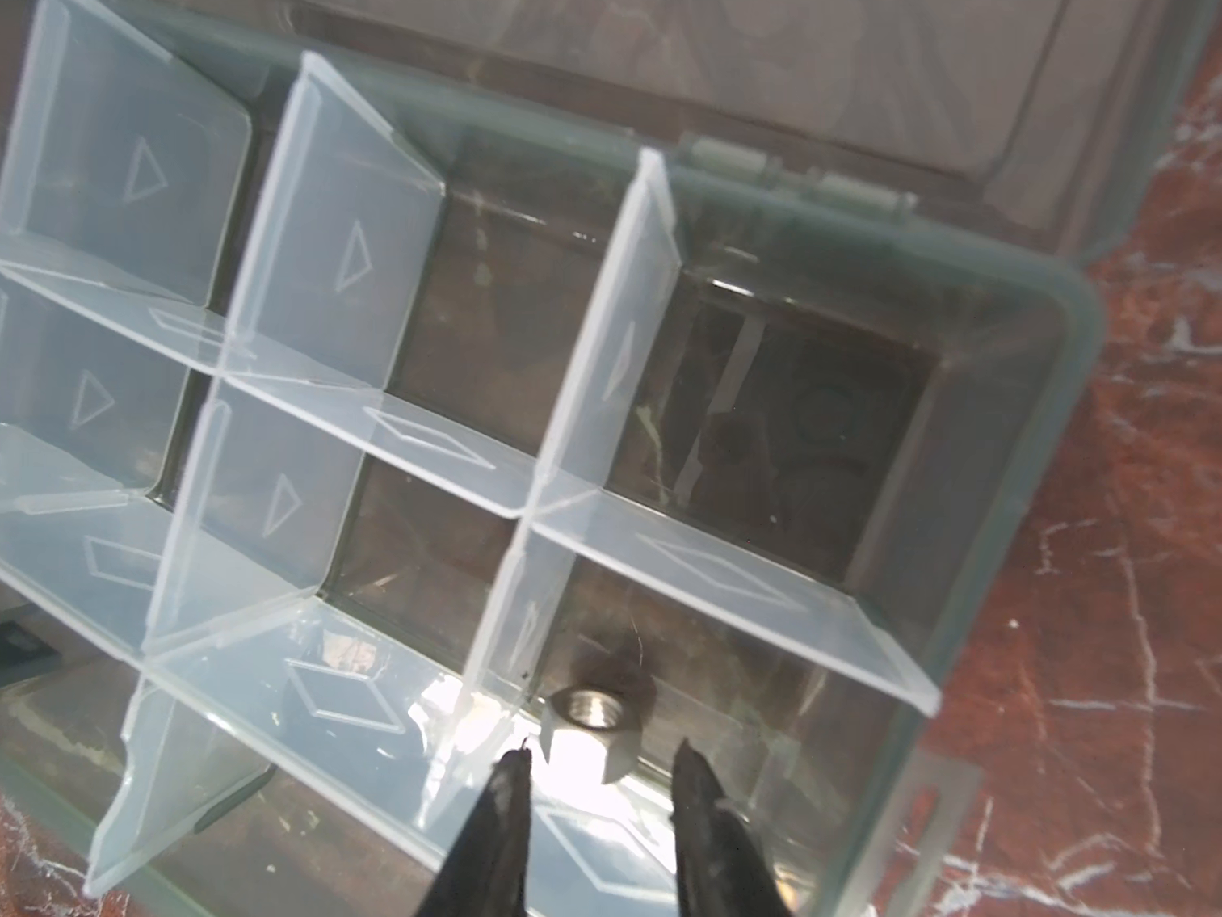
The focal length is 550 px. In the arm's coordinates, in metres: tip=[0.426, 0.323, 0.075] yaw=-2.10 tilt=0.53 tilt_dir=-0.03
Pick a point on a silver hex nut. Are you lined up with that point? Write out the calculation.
Silver hex nut: pixel (588, 724)
Spot straight below the gripper: (646, 656)
Offset right in the picture ~ -0.012 m
Offset up in the picture ~ -0.013 m
Picture right, in the arm's axes = (cos(yaw), sin(yaw)) = (cos(-2.10), sin(-2.10)) = (-0.505, -0.863)
Picture up, in the arm's axes = (-sin(yaw), cos(yaw)) = (0.863, -0.505)
Move = offset right * picture right + offset up * picture up = -0.012 * (-0.505, -0.863) + (-0.013) * (0.863, -0.505) = (-0.005, 0.017) m
Target = tip + move = (0.426, 0.323) + (-0.005, 0.017) = (0.421, 0.340) m
Length of the move = sqrt((-0.005)**2 + 0.017**2) = 0.018 m
Lined up (within 0.02 m)? 0.018 < 0.02, so yes
